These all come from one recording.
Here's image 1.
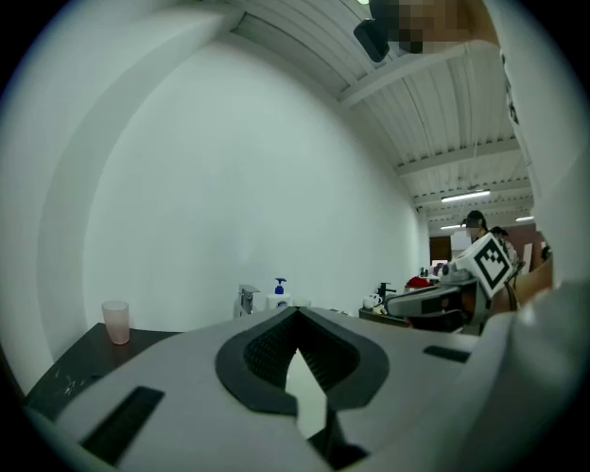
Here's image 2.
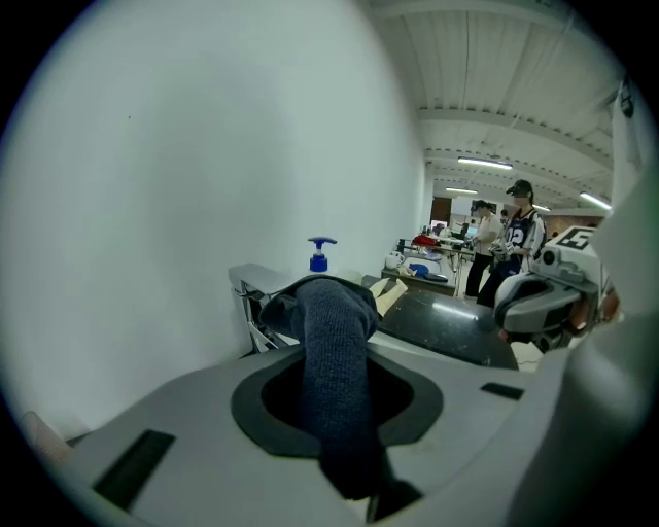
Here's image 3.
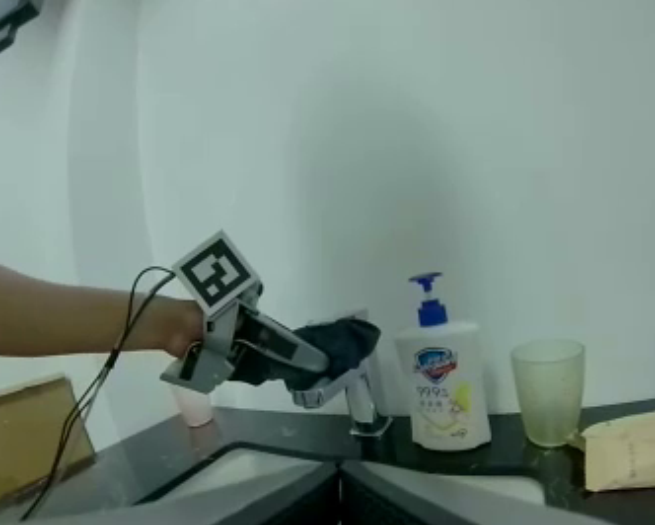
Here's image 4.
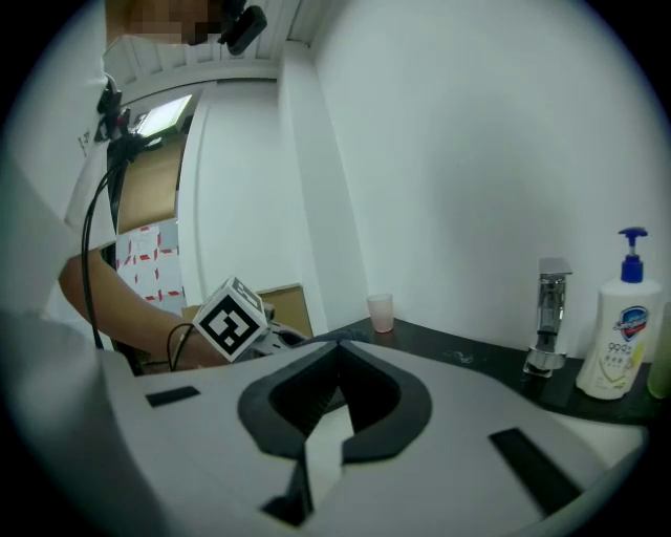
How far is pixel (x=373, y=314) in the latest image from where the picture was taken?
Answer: 44.6 cm
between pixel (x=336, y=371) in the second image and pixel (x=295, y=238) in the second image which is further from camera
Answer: pixel (x=295, y=238) in the second image
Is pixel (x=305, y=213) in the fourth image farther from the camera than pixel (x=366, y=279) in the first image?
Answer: nope
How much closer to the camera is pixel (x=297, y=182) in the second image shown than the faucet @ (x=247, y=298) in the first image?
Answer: 11.6 cm
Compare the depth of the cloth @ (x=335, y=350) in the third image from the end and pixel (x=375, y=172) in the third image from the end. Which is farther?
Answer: pixel (x=375, y=172) in the third image from the end
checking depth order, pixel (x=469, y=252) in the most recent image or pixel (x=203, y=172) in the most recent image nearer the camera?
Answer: pixel (x=469, y=252) in the most recent image
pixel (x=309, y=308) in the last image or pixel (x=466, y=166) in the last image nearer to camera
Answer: pixel (x=466, y=166) in the last image
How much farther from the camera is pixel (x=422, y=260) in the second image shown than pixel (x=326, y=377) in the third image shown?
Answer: 95.5 cm
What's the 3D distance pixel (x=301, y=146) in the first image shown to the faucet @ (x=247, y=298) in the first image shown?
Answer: 82.0 cm
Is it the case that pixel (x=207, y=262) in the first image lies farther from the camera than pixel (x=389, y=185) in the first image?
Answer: nope
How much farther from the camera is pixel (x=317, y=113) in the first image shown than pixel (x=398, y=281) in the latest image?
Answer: 40.5 cm
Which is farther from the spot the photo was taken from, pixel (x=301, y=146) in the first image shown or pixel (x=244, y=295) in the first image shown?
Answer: pixel (x=301, y=146) in the first image shown
